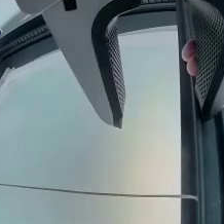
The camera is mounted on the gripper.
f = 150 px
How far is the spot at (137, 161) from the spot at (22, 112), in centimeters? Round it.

32

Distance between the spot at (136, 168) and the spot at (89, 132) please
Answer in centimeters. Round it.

10

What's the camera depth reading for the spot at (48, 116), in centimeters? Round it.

33

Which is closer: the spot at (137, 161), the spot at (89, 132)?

spot at (137, 161)

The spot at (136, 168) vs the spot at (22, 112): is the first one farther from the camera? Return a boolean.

false

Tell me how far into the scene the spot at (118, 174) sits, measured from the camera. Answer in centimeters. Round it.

20

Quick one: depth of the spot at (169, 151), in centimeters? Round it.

19

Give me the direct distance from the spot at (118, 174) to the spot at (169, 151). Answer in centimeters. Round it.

8

